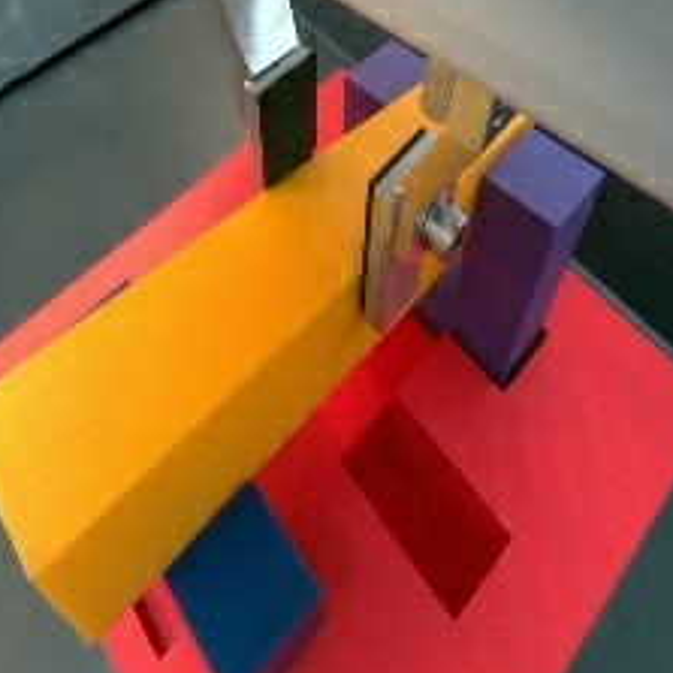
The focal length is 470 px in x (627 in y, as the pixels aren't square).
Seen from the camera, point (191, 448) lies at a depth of 99 mm.
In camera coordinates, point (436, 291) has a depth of 231 mm.
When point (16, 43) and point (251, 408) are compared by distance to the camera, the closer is point (251, 408).
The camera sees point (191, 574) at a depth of 118 mm.
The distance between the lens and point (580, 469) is 191 mm.
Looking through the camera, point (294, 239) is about 132 mm away.
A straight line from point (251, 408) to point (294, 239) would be 39 mm long.
